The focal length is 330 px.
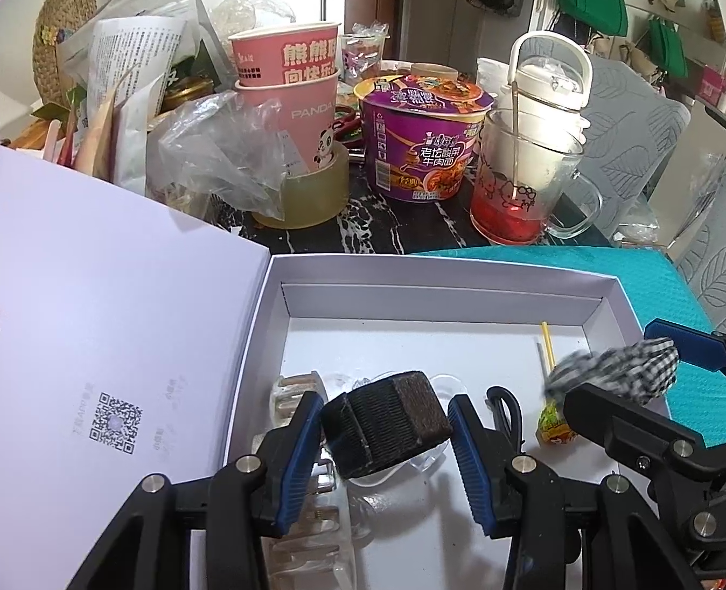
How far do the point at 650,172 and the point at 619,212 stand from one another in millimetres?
100

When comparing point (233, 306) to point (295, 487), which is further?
point (233, 306)

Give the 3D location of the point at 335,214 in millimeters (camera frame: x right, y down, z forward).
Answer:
(-26, -76, 306)

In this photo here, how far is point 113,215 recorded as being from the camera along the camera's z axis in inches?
5.02

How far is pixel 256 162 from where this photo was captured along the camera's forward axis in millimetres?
200

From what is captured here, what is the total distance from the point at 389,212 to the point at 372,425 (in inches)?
9.77

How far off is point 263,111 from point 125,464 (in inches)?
8.20

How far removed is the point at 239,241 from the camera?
166 mm

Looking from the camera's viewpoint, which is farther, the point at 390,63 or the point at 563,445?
the point at 390,63

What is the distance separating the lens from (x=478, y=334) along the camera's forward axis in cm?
20.7

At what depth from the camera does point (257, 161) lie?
201mm

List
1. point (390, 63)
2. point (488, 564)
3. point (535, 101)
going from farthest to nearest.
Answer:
point (390, 63)
point (535, 101)
point (488, 564)

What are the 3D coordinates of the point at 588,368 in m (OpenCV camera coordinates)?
(0.089, 0.028, 0.106)

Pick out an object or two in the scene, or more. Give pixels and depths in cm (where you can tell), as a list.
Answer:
- lollipop [557, 427]: 15.0 cm
- glass mug [519, 182]
- tape roll [309, 193]: 27.6 cm
- purple noodle bowl [422, 144]: 26.4 cm
- black woven block [390, 435]: 9.3 cm
- box lid [88, 327]

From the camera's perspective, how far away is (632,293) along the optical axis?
0.754ft

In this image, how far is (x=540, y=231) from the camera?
26.9 cm

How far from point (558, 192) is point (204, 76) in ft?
1.279

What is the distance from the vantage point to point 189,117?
0.435 ft
